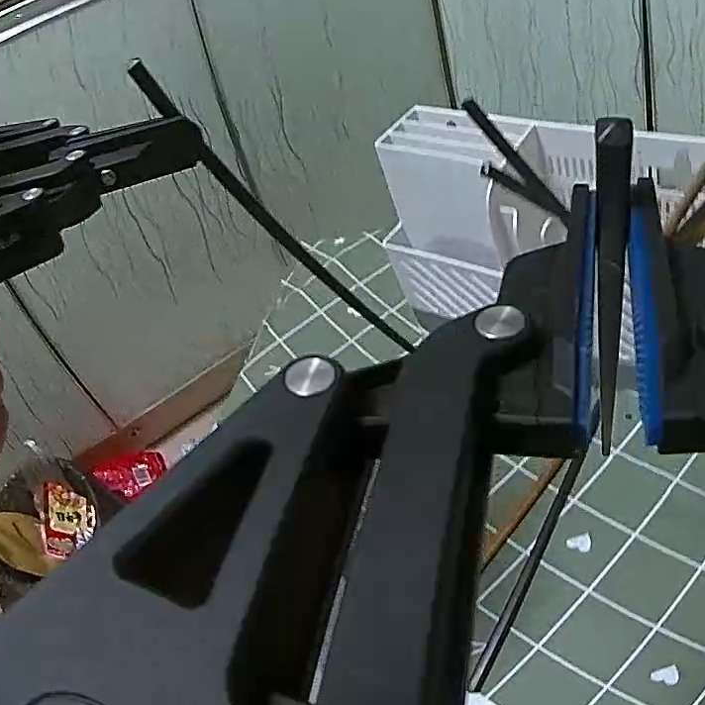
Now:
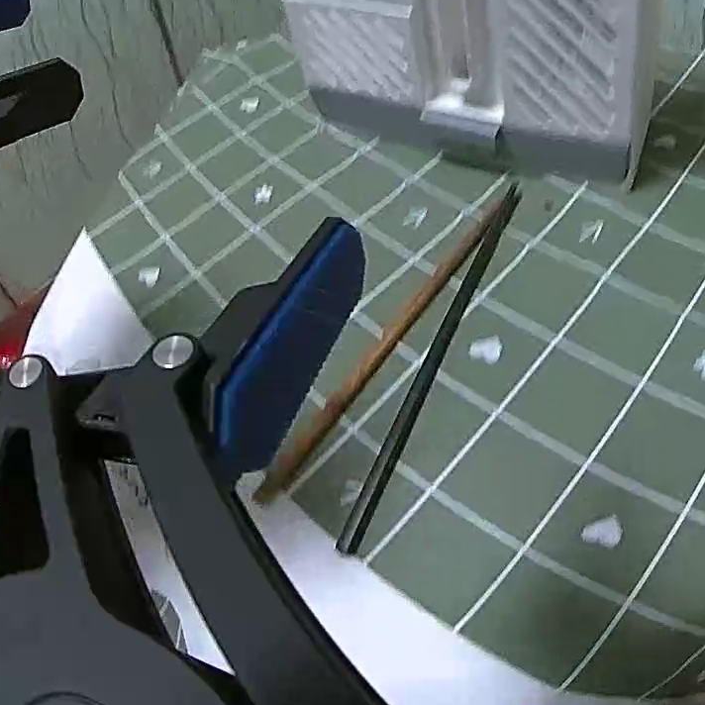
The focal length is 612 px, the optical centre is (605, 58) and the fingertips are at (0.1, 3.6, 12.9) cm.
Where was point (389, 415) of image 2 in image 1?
[504, 593]
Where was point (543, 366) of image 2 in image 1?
[625, 555]
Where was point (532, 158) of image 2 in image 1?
[613, 379]
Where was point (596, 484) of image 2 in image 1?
[663, 641]
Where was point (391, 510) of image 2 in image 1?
[507, 661]
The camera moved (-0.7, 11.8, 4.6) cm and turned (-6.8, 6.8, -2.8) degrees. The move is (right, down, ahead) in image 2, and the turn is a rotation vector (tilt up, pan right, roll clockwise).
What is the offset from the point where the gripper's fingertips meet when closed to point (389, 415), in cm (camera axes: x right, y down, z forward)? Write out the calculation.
Match in image 1: (504, 593)
Lens distortion: too large to triangulate
Estimated depth: about 23.6 cm
Right of the camera: about -10.0 cm
Down from the camera: about 16.6 cm
Offset = (right, down, depth) - fingertips = (-10.0, 16.6, 23.6) - (0.1, 3.6, 12.9) = (-10.1, 13.0, 10.7) cm
Between the fingers? no
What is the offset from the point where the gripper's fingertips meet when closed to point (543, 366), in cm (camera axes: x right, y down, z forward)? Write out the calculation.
Match in image 1: (625, 555)
Lens distortion: too large to triangulate
Estimated depth: about 26.8 cm
Right of the camera: about -3.0 cm
Down from the camera: about 14.9 cm
Offset = (right, down, depth) - fingertips = (-3.0, 14.9, 26.8) - (0.1, 3.6, 12.9) = (-3.1, 11.3, 13.9) cm
Between the fingers? no
